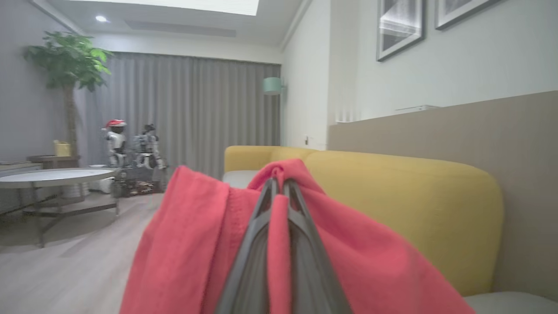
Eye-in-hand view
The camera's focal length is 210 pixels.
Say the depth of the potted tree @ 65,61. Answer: 2.2 meters, roughly.
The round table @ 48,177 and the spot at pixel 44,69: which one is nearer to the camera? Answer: The round table @ 48,177, I think.
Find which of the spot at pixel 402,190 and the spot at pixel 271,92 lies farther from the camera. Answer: The spot at pixel 271,92 lies farther out.
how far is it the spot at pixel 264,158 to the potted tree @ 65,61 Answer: approx 2.5 meters
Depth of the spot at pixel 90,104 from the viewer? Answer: That's 3.1 meters.
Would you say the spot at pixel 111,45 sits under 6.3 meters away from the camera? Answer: yep
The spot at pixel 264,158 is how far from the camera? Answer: About 2.8 meters from the camera.
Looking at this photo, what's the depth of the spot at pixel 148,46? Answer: Somewhere near 3.2 meters.
